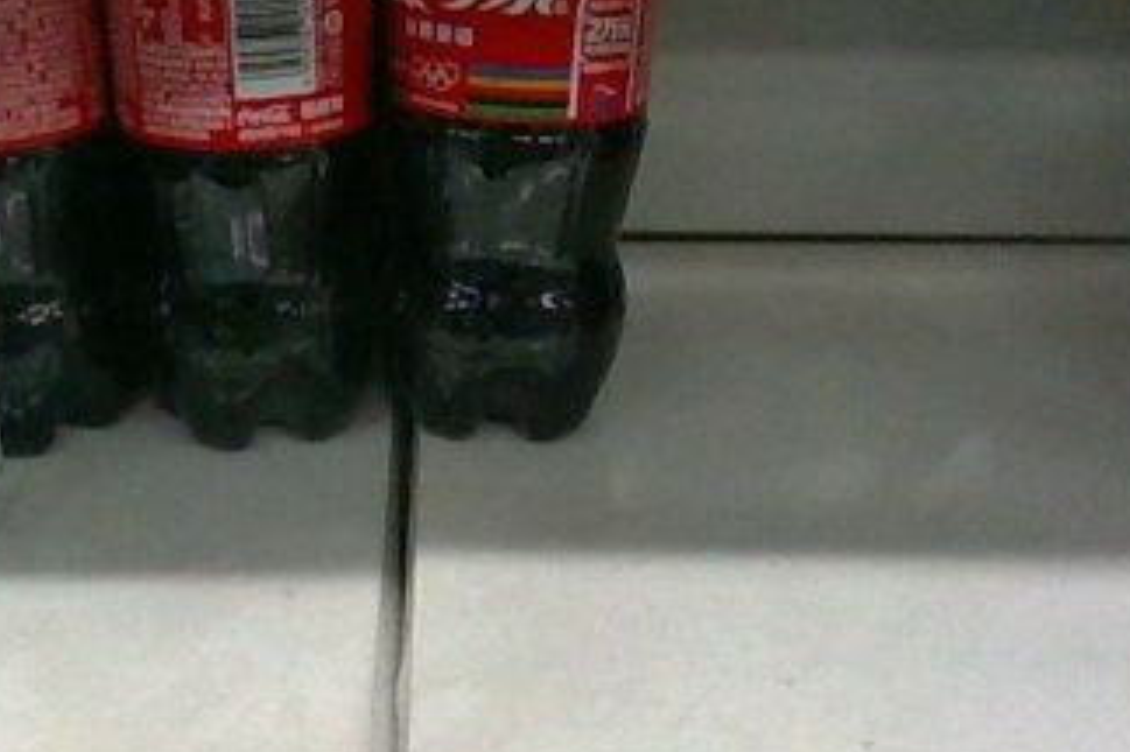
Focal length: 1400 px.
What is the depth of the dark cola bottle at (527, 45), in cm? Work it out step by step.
Physical size ≈ 7.4 cm
Edge pixels: (388, 36), (646, 54)
Apparent size = sqrt((646 - 388)^2 + (54 - 36)^2) = 259 px
Depth = focal length * physical size / apparent size = 1400 * 7.4 / 259 = 40.0 cm
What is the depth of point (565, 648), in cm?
35.1
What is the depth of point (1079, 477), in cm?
43.1
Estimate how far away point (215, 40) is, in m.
0.38
